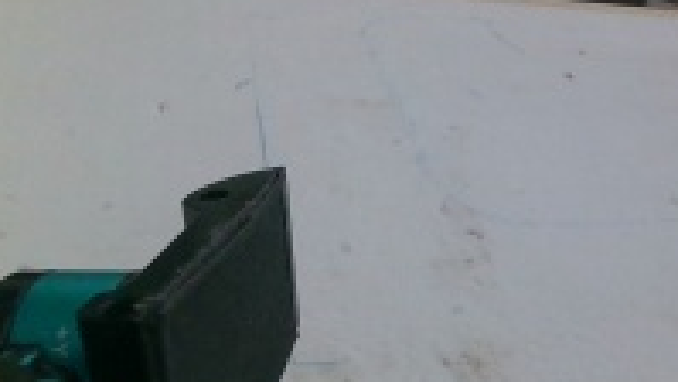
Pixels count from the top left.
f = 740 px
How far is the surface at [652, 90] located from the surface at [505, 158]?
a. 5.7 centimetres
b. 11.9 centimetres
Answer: b
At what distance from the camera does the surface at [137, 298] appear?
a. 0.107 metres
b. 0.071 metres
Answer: b
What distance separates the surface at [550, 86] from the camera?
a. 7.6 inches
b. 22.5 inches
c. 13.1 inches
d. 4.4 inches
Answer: c
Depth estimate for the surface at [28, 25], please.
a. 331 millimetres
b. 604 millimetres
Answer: a
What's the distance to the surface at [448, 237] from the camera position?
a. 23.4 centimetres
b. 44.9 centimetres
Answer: a
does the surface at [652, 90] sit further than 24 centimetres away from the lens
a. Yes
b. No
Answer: a
